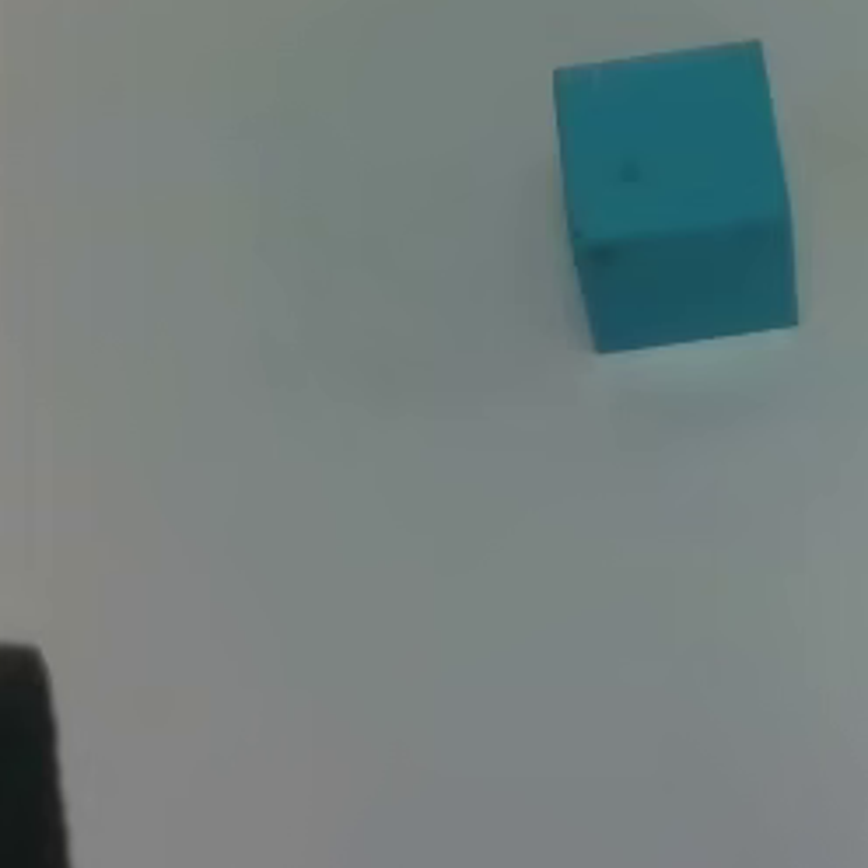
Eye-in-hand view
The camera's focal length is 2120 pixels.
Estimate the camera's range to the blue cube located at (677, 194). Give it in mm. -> It's about 369 mm away.
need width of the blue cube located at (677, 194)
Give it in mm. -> The blue cube located at (677, 194): about 39 mm.
